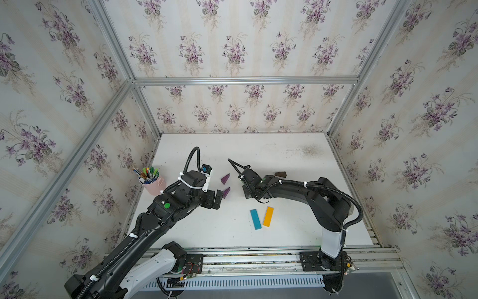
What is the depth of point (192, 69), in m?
0.942
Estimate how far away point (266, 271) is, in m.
0.732
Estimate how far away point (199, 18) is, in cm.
78.1
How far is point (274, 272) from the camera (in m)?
0.731
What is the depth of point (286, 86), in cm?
103.2
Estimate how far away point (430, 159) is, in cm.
65.4
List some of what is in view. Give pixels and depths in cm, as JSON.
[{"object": "aluminium base rail", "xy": [265, 268], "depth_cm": 73.8}, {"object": "colourful pens bundle", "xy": [149, 175], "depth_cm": 89.9}, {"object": "teal long block", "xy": [254, 213], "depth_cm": 86.7}, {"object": "yellow long block", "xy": [268, 217], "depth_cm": 86.9}]
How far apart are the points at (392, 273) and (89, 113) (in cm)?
135.5
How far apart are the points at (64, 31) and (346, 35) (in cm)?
110.6
